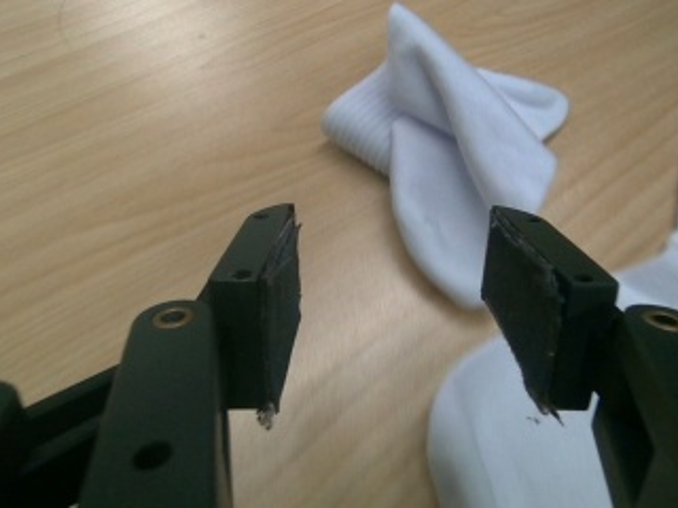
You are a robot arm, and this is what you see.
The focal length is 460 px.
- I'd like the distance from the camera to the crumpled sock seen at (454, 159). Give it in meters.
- The depth is 0.184 meters.
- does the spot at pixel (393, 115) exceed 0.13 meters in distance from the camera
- Yes.
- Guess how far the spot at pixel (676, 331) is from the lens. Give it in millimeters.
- The camera is 68 millimeters from the spot at pixel (676, 331).
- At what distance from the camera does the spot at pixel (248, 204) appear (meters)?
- Around 0.194 meters.
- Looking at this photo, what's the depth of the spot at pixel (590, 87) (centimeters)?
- Approximately 22.6 centimeters.
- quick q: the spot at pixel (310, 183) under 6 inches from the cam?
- No.
